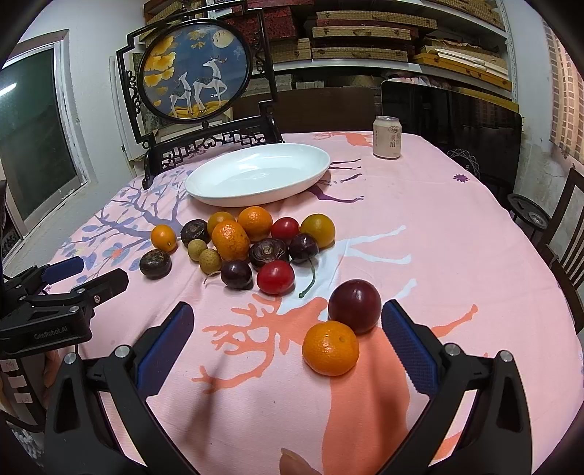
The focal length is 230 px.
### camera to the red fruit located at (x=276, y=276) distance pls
7.4 in

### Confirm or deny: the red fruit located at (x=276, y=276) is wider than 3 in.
no

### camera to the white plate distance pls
16.5 in

